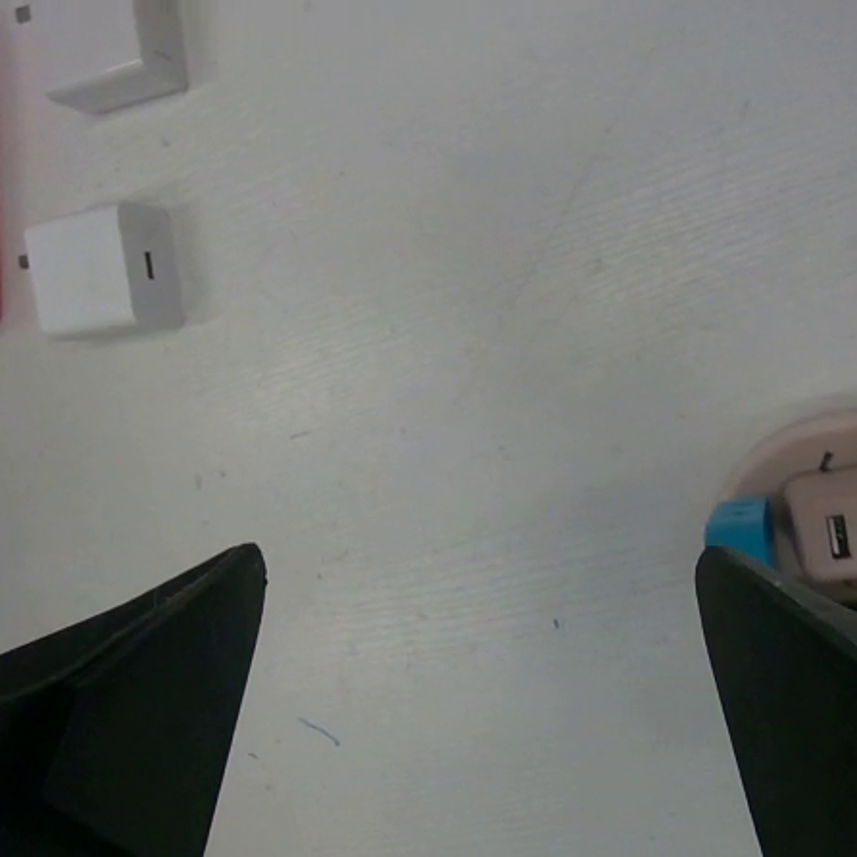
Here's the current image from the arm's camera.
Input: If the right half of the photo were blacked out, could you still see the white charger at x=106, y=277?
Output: yes
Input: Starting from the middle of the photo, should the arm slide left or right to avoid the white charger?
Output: right
